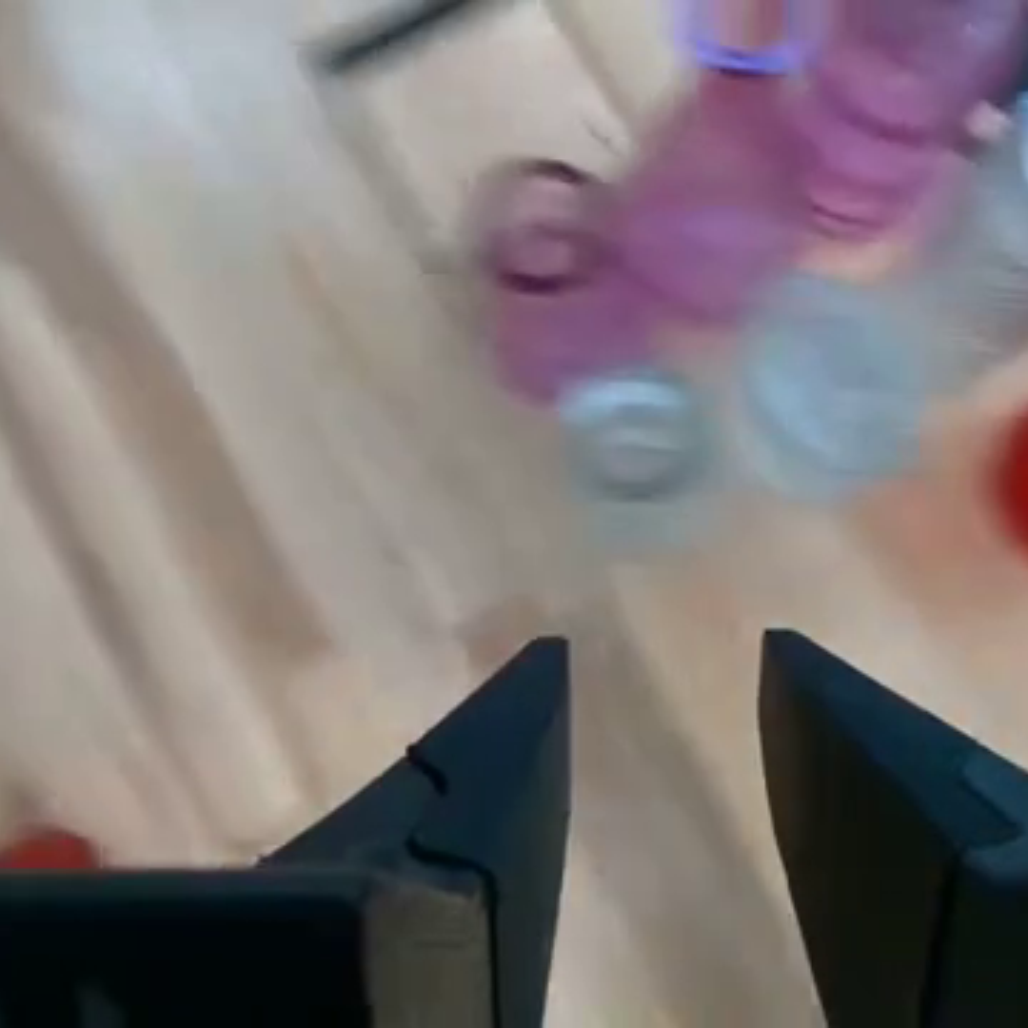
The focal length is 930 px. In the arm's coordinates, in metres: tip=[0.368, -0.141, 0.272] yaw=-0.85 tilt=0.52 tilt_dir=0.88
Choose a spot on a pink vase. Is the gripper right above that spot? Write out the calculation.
Pink vase: at (569, 346)
Spot straight below the gripper: (663, 667)
Offset right in the picture ~ -0.028 m
Offset up in the picture ~ 0.100 m
Picture right, in the arm's axes = (cos(yaw), sin(yaw)) = (cos(-0.85), sin(-0.85)) = (0.660, -0.751)
Picture up, in the arm's axes = (-sin(yaw), cos(yaw)) = (0.751, 0.660)
Move = offset right * picture right + offset up * picture up = -0.028 * (0.660, -0.751) + 0.100 * (0.751, 0.660) = (0.057, 0.087) m
Target = tip + move = (0.368, -0.141) + (0.057, 0.087) = (0.425, -0.054) m
Length of the move = sqrt(0.057**2 + 0.087**2) = 0.104 m
Lined up (within 0.02 m)? 0.104 >= 0.02, so no
